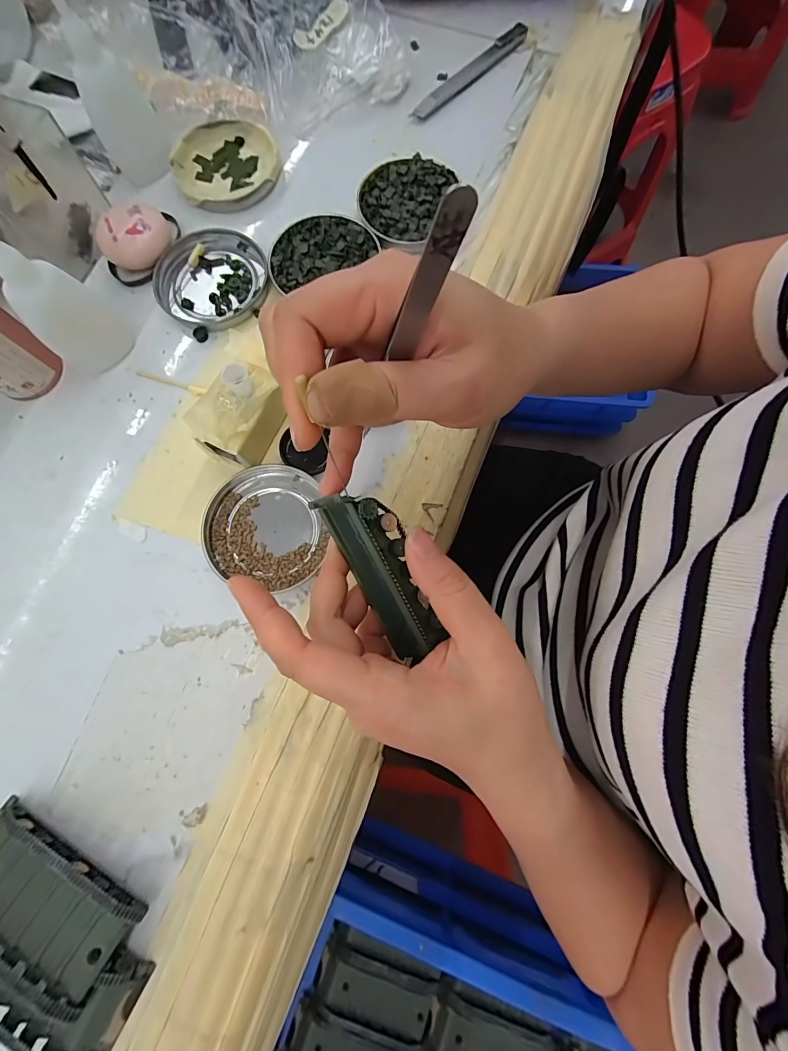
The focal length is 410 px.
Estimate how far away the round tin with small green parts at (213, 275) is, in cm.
29.6
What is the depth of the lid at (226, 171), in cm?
31.7
